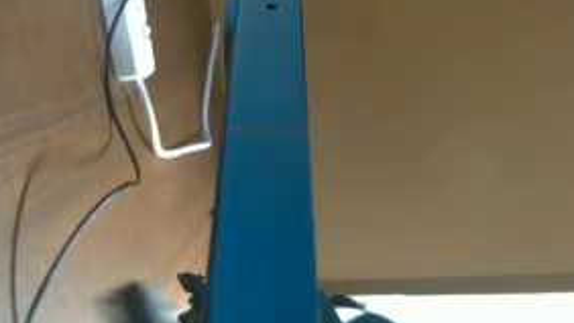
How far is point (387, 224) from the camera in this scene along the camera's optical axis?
1073 millimetres

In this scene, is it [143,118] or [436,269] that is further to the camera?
[436,269]

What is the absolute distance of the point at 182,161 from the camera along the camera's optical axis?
0.853 m

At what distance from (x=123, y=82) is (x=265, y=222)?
2.084 feet

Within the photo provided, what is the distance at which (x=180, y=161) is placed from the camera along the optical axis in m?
0.844

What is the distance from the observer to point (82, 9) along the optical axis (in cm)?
61.3

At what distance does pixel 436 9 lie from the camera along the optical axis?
0.982 meters

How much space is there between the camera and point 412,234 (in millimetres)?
1068

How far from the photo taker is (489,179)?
1.023m

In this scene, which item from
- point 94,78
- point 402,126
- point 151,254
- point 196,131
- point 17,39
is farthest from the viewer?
point 402,126

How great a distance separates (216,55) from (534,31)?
490 millimetres

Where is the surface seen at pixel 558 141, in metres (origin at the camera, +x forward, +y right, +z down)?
(0.990, 0.404, -0.032)

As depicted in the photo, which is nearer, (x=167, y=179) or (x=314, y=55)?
(x=167, y=179)

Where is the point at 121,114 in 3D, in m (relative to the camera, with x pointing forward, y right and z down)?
(0.677, -0.171, -0.049)

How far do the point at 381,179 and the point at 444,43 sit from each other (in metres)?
0.235

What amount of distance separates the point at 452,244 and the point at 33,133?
2.379 feet

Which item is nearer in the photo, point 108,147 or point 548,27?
point 108,147

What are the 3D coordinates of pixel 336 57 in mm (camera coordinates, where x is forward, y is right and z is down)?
(1031, 78, -164)

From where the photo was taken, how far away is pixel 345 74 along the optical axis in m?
1.033

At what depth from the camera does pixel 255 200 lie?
0.087 metres

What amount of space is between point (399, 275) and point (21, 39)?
752 mm

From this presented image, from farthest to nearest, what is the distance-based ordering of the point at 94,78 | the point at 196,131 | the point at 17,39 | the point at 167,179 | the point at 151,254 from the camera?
the point at 196,131 → the point at 167,179 → the point at 151,254 → the point at 94,78 → the point at 17,39

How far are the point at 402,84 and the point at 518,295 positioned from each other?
376 millimetres
